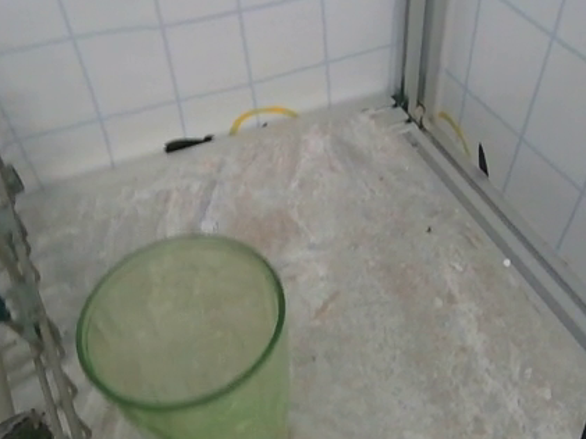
Comparing point (366, 59) and point (464, 264), the more distant object is point (366, 59).
Taking depth into account, point (464, 264) and point (77, 434) are 27.8 centimeters apart.
distance from point (6, 152) to point (153, 113) is roughly 13.5 centimeters
From the camera's viewpoint, the closer of point (77, 434) and point (153, 113) is point (77, 434).
In the comparison between point (231, 272) and point (6, 152), the closer to the camera is point (231, 272).
In camera coordinates, point (350, 352) has a depth of 35.3 centimeters.
